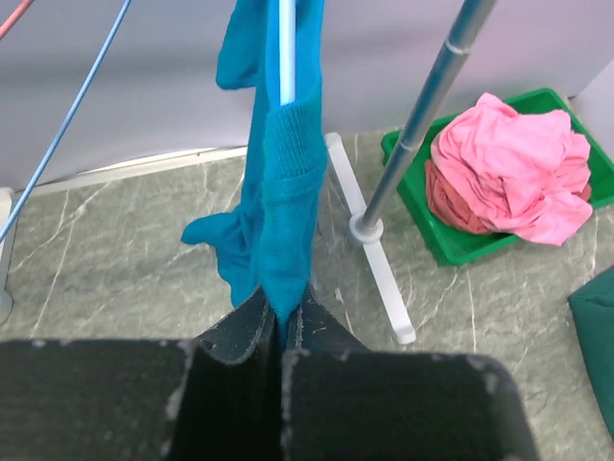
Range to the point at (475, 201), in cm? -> 62.6 centimeters
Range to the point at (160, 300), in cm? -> 56.0 centimeters
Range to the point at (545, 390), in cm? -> 54.8 centimeters
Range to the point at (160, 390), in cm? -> 3.1 centimeters
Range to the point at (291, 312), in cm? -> 9.8 centimeters
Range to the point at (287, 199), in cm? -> 10.1 centimeters
